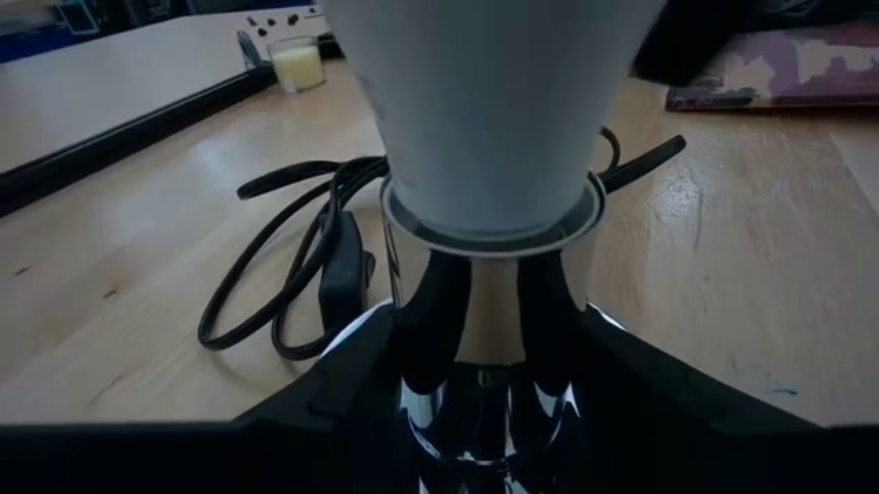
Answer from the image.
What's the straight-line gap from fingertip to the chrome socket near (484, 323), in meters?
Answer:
About 0.029 m straight-line.
